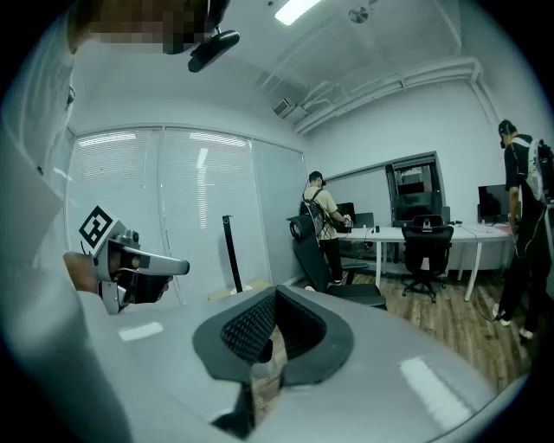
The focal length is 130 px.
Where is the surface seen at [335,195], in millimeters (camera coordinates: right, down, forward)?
(1194, -532, 2465)

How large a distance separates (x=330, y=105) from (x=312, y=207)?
5.951 ft

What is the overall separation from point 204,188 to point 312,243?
1291 mm

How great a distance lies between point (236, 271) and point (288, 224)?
116.6 centimetres

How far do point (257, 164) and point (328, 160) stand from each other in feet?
4.738

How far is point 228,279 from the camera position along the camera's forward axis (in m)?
1.490

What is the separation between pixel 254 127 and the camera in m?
1.810

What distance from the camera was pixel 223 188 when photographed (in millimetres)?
1509

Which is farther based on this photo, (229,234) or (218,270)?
(218,270)

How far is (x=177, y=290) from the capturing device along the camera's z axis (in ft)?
3.648

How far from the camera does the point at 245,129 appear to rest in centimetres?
170.5

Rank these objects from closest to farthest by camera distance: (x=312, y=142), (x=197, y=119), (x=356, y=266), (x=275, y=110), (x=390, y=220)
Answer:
1. (x=356, y=266)
2. (x=197, y=119)
3. (x=390, y=220)
4. (x=275, y=110)
5. (x=312, y=142)

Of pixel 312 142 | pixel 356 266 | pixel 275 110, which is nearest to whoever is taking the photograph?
pixel 356 266

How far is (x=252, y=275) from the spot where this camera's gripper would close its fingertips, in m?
1.747

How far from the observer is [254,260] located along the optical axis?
1.715 meters

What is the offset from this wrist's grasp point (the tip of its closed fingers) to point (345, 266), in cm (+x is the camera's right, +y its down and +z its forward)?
(66.1, 37.3, 99.8)

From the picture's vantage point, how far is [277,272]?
1951 millimetres

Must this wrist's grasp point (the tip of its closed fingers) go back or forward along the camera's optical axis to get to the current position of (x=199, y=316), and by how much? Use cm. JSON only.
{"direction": "back", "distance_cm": 4.8}

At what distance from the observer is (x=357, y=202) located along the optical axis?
2.147 m

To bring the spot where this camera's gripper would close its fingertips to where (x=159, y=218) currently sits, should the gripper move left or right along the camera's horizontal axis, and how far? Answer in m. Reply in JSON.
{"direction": "left", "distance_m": 1.171}

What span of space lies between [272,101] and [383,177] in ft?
8.235

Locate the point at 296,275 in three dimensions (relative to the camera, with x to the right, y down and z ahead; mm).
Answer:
(364, 962, 2209)

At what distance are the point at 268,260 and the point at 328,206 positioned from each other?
3.634ft

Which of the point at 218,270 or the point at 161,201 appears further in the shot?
the point at 218,270

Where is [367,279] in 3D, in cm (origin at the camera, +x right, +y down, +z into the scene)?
(145.1, 92.8, 172.5)

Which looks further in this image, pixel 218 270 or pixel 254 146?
pixel 254 146

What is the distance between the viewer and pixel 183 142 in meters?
1.195
